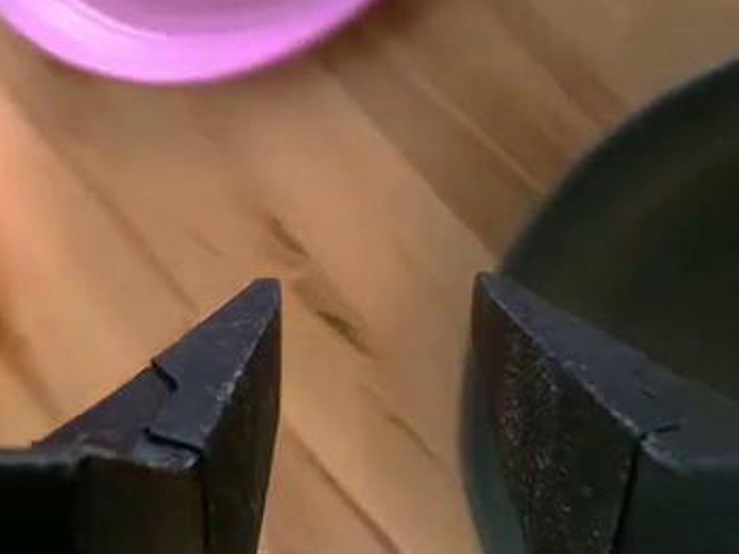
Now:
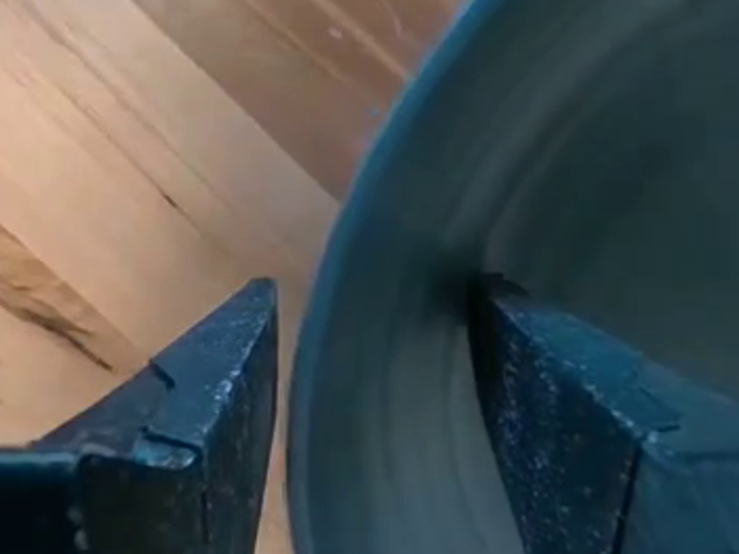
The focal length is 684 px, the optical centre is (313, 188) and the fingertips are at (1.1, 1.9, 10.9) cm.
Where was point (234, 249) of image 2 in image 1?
[443, 286]
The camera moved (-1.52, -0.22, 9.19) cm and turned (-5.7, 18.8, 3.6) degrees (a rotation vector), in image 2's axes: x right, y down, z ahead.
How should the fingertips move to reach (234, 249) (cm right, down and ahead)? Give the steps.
Match in image 1: (443, 286)
Lens distortion: small
With the camera's turn undone = (443, 286) rotated by (5.7, -18.8, -3.6) degrees = (220, 215)
Parallax in y = 215 - 249 = -34 px
Pixels from centre = 215 - 188 = 27 px
Depth = (focal length * move down - pixels from centre * move ahead) / parallax = (684 * (-0.22) - 27 * 9.19) / (-34) = (-150.48 - 248.13) / (-34) = -398.61 / (-34) = 11.7 cm
Right of the camera = (x - centre x) * depth / focal length = (234 - 313) * 11.7 / 684 = -1.4 cm
Down from the camera = (y - centre y) * depth / focal length = (249 - 188) * 11.7 / 684 = 1.0 cm
From the fingertips = (right, down, depth) - fingertips = (-1.4, 1.0, 11.7) - (1.1, 1.9, 10.9) = (-2.5, -0.9, 0.8) cm
Between the fingers? maybe
